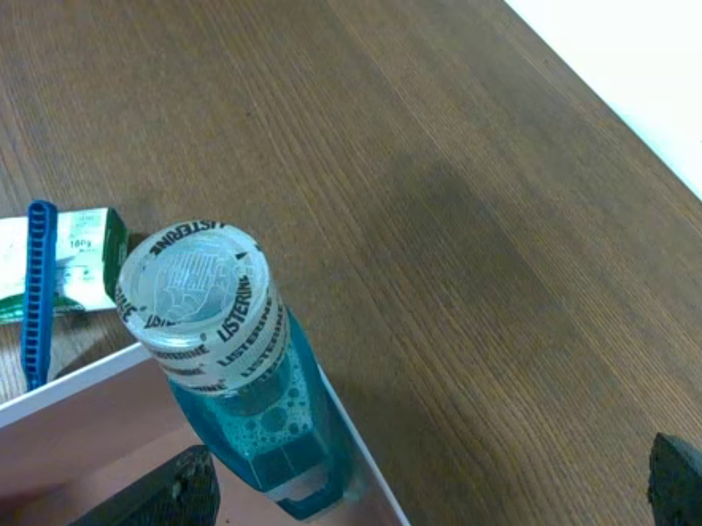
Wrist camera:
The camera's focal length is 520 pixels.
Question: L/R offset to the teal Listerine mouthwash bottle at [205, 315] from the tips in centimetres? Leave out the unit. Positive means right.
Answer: -4

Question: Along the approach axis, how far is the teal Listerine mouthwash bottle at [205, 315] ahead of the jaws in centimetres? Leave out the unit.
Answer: 2

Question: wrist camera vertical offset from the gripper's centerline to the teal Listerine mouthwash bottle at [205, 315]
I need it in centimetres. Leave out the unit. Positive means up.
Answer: 2

